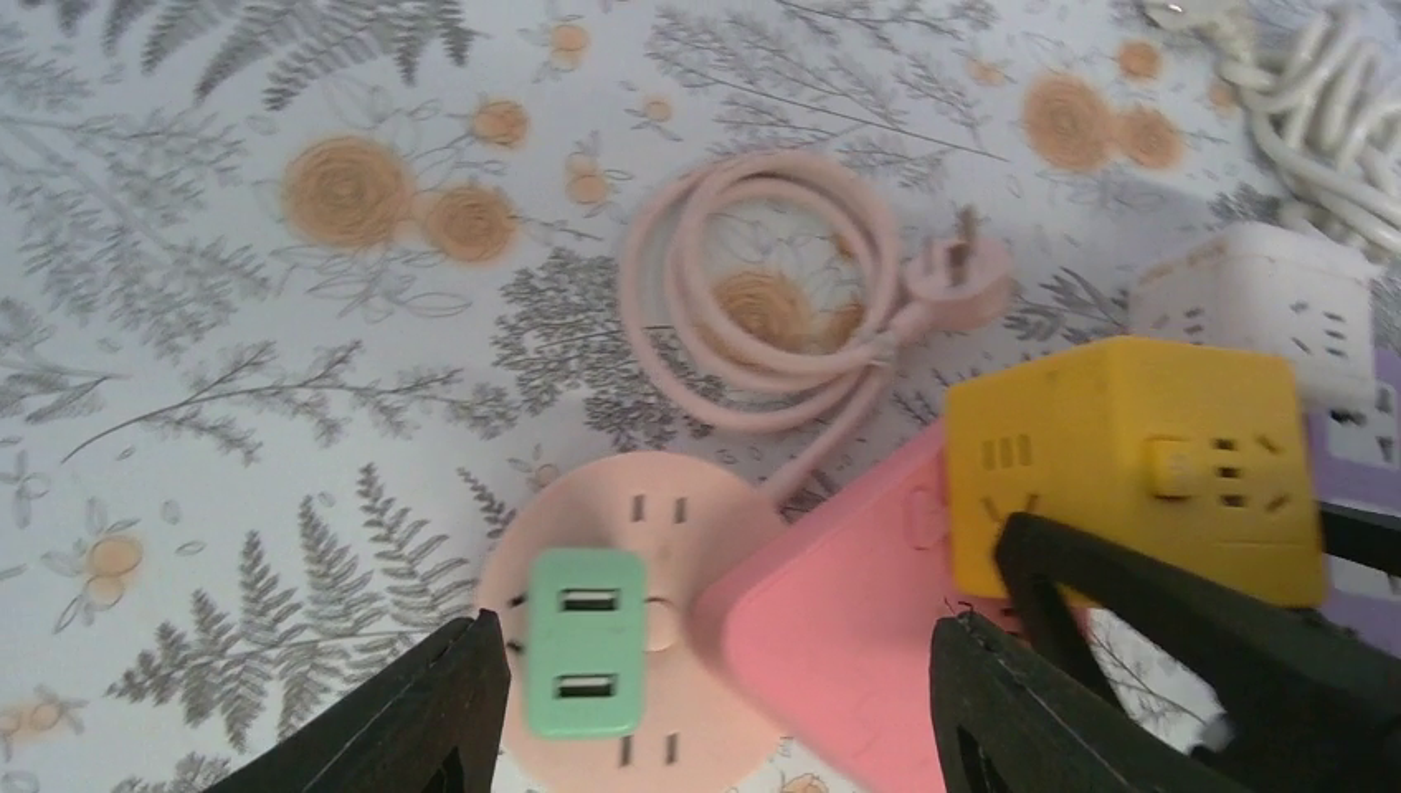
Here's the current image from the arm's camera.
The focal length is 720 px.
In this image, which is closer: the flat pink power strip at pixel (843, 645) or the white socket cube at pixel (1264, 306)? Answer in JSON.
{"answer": "flat pink power strip"}
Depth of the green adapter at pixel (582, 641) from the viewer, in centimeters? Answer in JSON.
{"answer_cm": 18.0}
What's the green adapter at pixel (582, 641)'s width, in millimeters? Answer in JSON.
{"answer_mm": 31}
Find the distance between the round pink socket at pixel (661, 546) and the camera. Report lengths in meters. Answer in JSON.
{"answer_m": 0.205}
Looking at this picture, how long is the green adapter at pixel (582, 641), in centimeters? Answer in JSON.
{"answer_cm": 4.6}
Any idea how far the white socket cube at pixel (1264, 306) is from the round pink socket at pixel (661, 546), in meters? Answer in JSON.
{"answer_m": 0.217}
